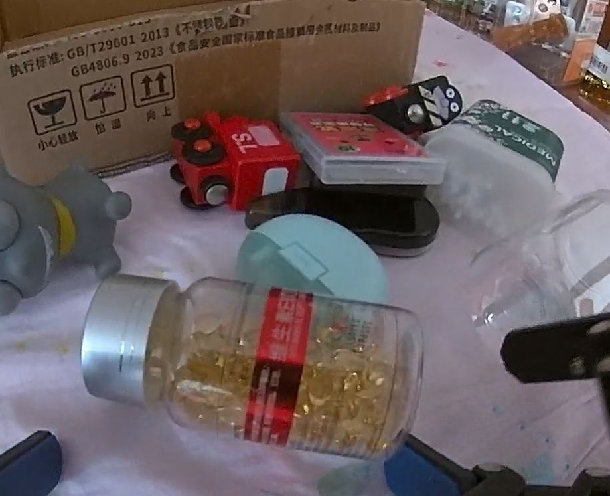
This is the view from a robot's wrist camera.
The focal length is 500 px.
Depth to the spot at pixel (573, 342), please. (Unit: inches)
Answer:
About 4.9 in.
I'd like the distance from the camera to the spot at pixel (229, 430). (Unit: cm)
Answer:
About 12.8 cm.
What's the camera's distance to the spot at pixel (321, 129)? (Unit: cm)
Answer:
About 23.3 cm.
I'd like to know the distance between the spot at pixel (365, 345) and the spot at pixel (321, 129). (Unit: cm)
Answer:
About 13.3 cm.
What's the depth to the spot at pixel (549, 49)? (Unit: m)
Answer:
About 0.417 m.
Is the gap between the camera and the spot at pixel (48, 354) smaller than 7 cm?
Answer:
No.
